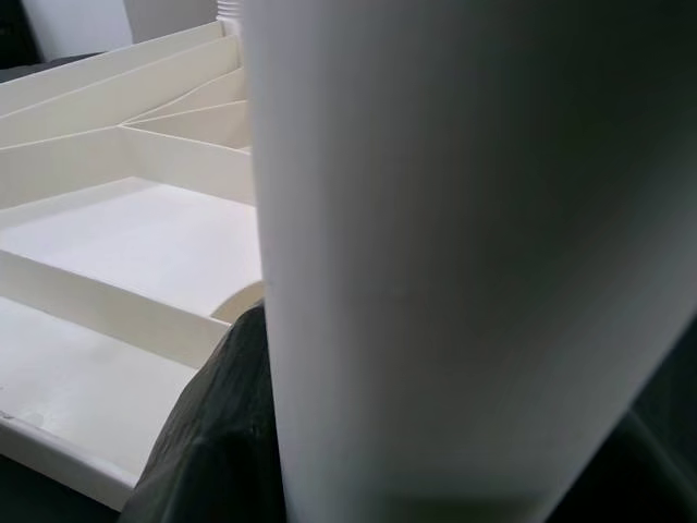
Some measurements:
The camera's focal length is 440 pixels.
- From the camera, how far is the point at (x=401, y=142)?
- roughly 5 centimeters
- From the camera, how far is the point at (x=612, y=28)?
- roughly 4 centimeters
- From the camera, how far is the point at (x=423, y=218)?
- roughly 5 centimeters
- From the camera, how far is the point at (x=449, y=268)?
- roughly 5 centimeters
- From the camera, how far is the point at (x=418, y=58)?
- roughly 4 centimeters
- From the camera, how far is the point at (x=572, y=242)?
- roughly 5 centimeters
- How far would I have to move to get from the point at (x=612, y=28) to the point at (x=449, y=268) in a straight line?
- roughly 3 centimeters
